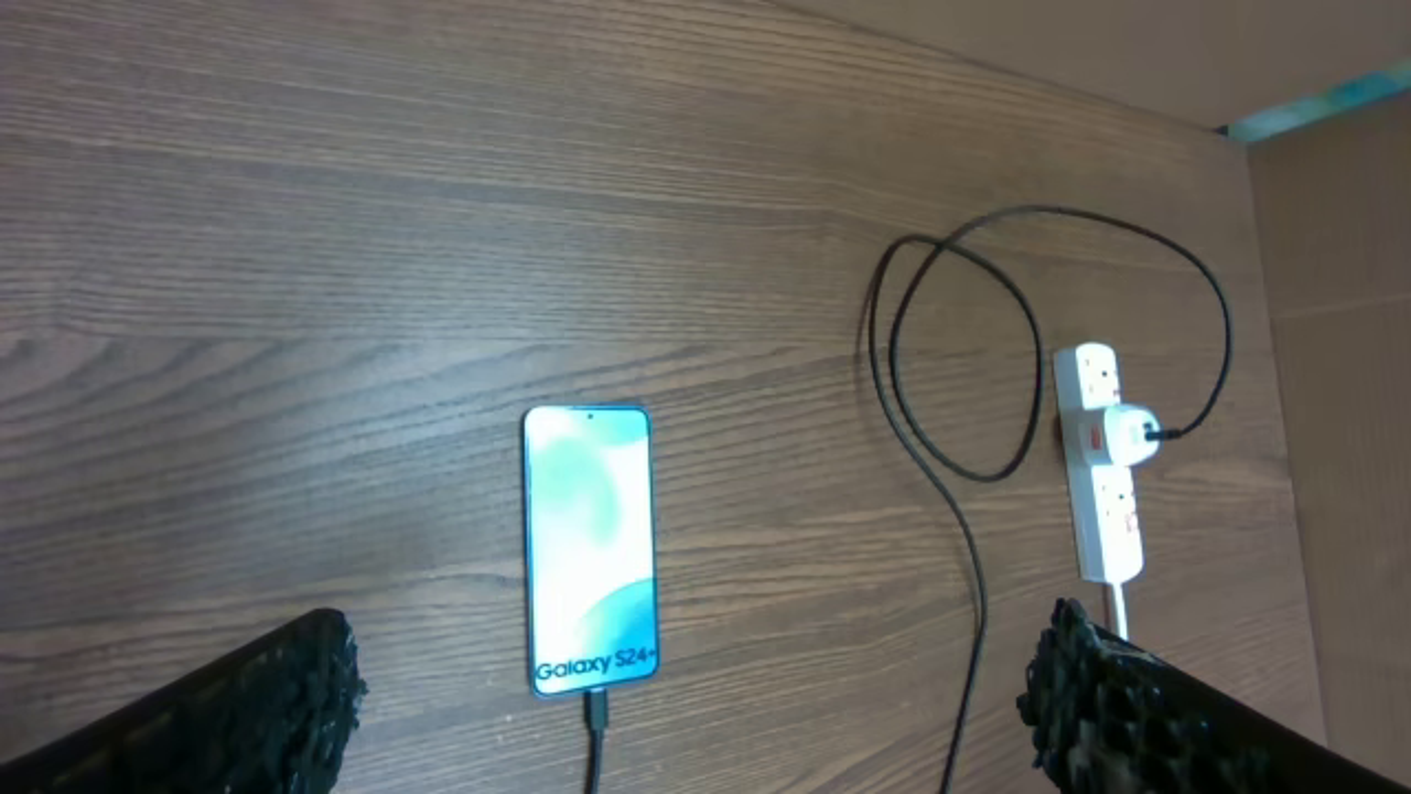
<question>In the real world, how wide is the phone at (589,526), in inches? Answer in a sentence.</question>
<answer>A gripper closing on the phone at (589,526) needs an opening of about 2.9 inches.</answer>
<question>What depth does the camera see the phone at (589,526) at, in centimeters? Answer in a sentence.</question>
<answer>The distance from the camera to the phone at (589,526) is 40.8 centimeters.</answer>
